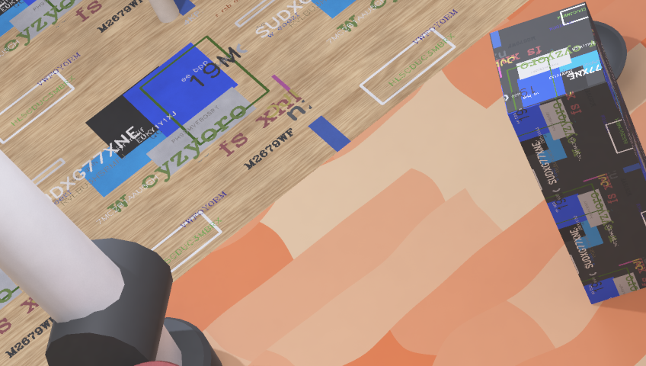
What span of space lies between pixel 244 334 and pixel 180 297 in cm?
7.1

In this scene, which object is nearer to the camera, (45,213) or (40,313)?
(45,213)

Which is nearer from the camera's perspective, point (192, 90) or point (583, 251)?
point (583, 251)

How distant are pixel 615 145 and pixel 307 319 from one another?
307mm

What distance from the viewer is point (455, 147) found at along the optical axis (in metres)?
1.997

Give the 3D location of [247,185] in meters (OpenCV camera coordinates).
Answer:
(-0.090, 0.003, 3.197)

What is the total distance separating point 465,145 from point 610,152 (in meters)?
0.260

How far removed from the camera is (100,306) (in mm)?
1823

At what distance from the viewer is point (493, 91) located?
202.0 cm

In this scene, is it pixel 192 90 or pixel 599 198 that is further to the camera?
pixel 192 90

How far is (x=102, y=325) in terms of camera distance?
1.818 m

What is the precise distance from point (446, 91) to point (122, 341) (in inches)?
14.37

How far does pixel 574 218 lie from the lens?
5.876 ft

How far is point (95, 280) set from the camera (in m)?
1.816

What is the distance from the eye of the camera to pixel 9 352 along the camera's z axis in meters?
3.156

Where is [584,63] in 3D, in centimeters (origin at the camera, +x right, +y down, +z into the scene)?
(16.8, -7.7, 171.5)

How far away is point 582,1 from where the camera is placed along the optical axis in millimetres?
2049

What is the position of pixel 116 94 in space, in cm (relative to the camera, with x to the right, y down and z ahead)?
(-26.0, -11.2, 337.7)

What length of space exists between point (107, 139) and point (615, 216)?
1.606 m

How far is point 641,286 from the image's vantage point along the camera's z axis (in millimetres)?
1850

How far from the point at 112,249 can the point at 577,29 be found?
365 millimetres
